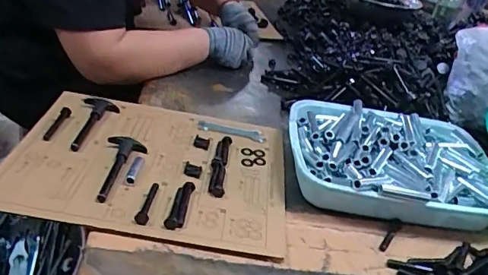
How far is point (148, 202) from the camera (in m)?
0.582
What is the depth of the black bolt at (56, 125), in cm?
70.2
